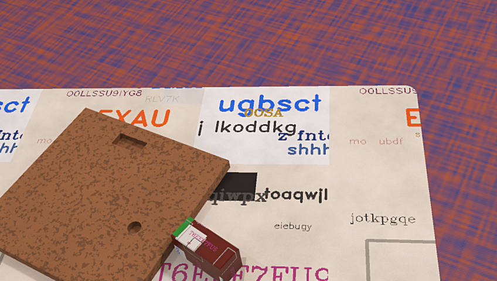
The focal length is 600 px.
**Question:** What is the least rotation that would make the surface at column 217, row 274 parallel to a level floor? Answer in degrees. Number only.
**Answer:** 90

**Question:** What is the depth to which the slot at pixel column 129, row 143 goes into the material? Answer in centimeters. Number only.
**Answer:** 0.7

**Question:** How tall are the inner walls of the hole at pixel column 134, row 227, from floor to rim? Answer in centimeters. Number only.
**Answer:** 0.8

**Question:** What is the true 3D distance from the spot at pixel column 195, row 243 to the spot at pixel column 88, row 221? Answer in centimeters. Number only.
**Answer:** 11.2

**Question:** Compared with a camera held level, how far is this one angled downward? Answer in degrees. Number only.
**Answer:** 48

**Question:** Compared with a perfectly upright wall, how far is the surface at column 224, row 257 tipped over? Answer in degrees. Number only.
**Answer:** 89

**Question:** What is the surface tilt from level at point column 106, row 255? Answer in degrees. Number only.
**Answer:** 0

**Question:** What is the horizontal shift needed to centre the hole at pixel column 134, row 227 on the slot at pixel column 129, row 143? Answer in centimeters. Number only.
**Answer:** 10.2

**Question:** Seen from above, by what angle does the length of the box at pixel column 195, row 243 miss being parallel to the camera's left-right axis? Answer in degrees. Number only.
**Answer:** 39

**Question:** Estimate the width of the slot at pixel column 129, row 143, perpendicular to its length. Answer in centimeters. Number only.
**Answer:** 1.5

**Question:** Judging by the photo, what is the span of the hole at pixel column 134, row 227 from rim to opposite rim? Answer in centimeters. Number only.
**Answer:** 1.3

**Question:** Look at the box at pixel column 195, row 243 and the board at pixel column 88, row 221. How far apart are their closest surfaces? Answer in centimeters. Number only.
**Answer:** 0.5

